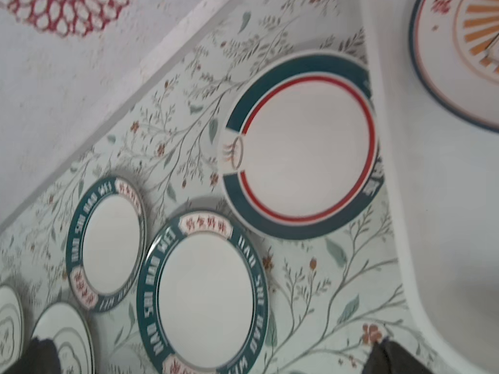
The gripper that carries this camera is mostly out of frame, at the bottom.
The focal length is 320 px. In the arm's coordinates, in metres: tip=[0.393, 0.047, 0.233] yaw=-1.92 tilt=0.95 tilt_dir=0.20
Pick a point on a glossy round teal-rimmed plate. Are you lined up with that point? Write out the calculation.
Glossy round teal-rimmed plate: at (201, 287)
Going straight down, the gripper lands at: (382, 316)
Gap right in the image ≈ -0.190 m
Gap up in the image ≈ 0.021 m
Image right, in the arm's axes = (cos(yaw), sin(yaw)) = (cos(-1.92), sin(-1.92)) = (-0.342, -0.940)
Image up, in the arm's axes = (-sin(yaw), cos(yaw)) = (0.940, -0.342)
Move = gap right × image right + gap up × image up = -0.190 × (-0.342, -0.940) + 0.021 × (0.940, -0.342) = (0.085, 0.171) m
New position = tip + move = (0.393, 0.047) + (0.085, 0.171) = (0.478, 0.218) m
Length of the move = √(0.085² + 0.171²) = 0.191 m
Lined up (within 0.02 m)? 0.191 ≥ 0.02, so no
